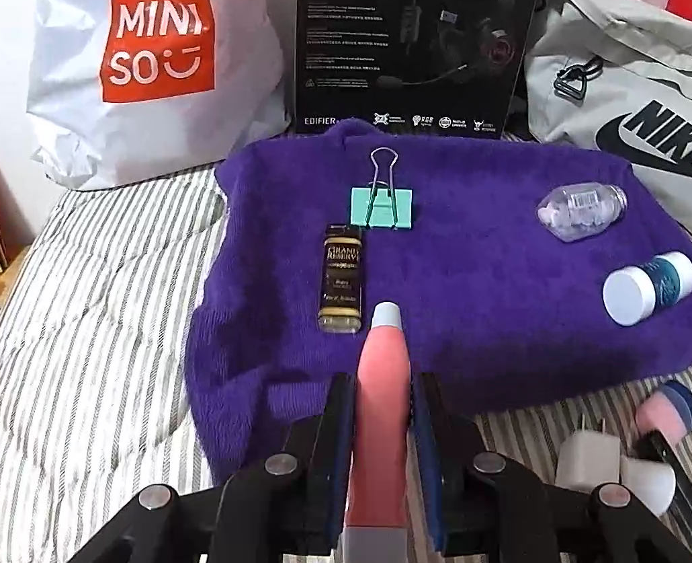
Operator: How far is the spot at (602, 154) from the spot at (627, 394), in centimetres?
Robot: 23.0 centimetres
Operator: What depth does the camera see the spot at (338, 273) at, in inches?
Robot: 9.3 inches
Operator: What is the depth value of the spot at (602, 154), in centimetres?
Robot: 31.2 centimetres
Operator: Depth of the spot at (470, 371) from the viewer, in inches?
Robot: 8.0 inches
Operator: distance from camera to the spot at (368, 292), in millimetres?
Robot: 238 millimetres
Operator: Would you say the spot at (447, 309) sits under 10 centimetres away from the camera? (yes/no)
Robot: no
